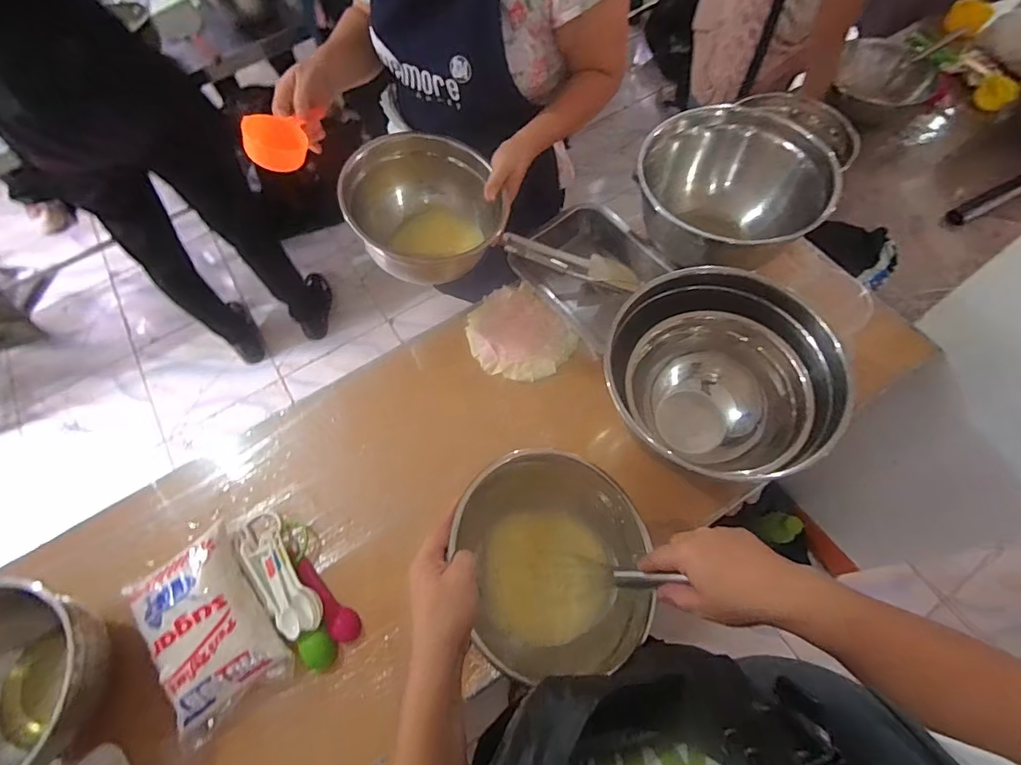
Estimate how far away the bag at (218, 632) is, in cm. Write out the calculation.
Opposite edges: (129, 586), (205, 739)
Actual size ≈ 20.3 cm
Size in pixels = √((205 - 129)² + (739 - 586)²) = 171 px
Focal length ≈ 480 px
Depth = focal length · actual size / size in pixels = 480 · 20.3 / 171 = 57.0 cm
